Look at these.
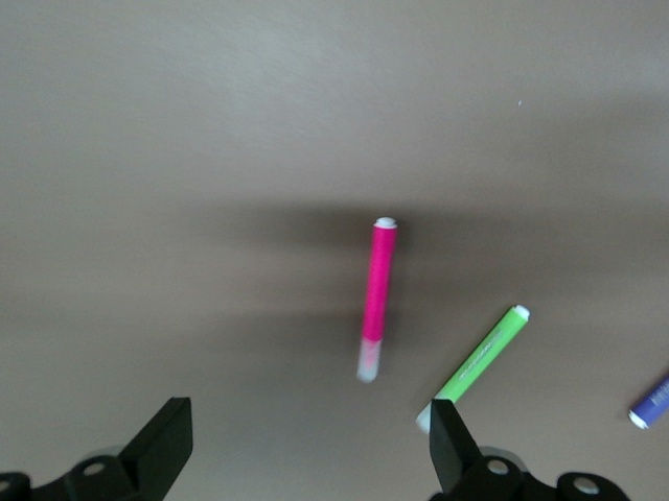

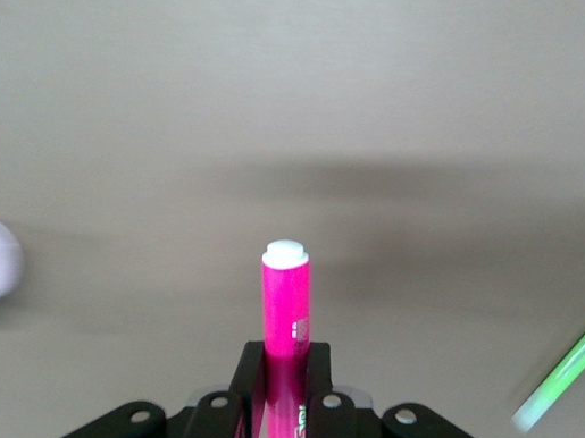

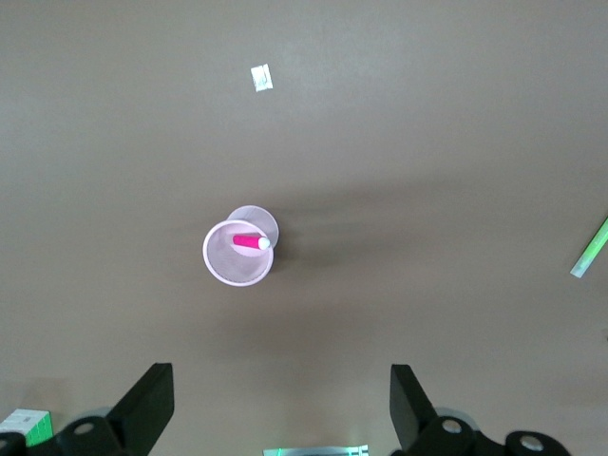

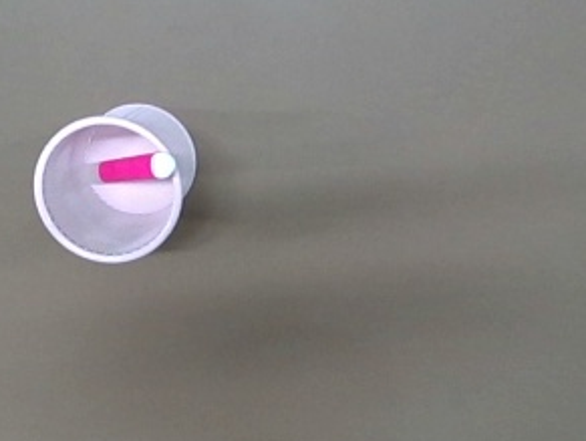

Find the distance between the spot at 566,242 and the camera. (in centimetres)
56.9
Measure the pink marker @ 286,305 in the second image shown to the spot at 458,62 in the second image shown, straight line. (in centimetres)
24.0
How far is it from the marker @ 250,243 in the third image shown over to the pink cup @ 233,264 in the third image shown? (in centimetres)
5.7
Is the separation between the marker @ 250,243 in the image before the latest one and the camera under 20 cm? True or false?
False
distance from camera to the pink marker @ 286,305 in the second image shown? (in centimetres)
14.4
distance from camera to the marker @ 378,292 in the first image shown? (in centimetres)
30.5
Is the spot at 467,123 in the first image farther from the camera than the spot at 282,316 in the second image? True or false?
True
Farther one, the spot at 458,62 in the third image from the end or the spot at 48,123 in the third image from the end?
spot at 48,123 in the third image from the end
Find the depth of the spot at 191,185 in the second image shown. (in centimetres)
35.1
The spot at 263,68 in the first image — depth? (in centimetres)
26.7
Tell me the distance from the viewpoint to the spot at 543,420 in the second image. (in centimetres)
37.5
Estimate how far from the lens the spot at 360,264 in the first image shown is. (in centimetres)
30.9
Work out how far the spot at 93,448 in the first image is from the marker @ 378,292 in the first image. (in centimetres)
28.6
